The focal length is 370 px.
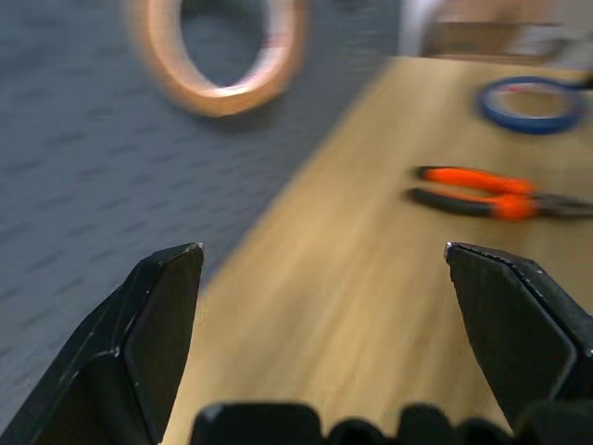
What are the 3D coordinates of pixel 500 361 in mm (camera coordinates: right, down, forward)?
(45, 30, 79)

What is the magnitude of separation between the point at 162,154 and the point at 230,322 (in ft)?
0.450

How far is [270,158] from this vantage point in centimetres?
35.5

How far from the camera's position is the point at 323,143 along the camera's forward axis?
418 millimetres

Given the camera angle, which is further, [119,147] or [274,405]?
[119,147]

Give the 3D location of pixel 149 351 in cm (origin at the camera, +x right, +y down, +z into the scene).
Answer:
(-2.8, 2.4, 6.9)

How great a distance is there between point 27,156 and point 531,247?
0.342m

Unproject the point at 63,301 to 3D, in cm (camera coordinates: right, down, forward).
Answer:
(-13.8, 4.6, 21.4)

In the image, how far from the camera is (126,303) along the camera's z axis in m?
0.069

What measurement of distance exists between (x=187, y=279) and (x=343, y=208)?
267 millimetres

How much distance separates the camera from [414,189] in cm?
34.1

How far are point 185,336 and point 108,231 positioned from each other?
0.542ft

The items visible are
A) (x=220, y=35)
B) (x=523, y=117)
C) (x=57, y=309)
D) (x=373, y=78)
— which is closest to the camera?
(x=57, y=309)

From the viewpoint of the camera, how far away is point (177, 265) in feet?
0.279

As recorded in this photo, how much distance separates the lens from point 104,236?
225 mm

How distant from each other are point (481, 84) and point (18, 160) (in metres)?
0.488

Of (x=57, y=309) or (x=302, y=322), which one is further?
(x=302, y=322)

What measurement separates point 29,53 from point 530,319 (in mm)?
215

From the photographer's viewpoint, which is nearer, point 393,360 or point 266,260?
point 393,360

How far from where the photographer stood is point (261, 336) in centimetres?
27.6

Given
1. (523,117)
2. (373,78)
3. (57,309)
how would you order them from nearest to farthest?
(57,309) < (523,117) < (373,78)

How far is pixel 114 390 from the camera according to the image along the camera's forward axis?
0.202 ft

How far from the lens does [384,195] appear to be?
0.353m
